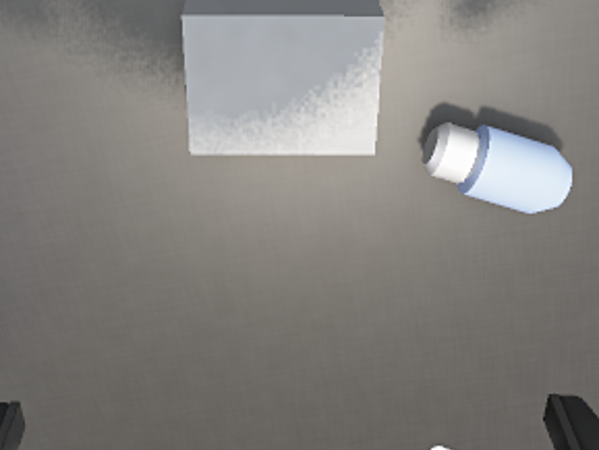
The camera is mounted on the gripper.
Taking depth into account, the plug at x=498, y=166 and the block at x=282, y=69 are 7.1cm apart.
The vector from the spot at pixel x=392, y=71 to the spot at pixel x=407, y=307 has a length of 8.6cm.
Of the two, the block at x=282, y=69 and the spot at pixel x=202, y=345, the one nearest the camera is the block at x=282, y=69.
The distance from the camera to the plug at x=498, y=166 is 24.9cm.
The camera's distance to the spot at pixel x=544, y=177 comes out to 25.1cm.
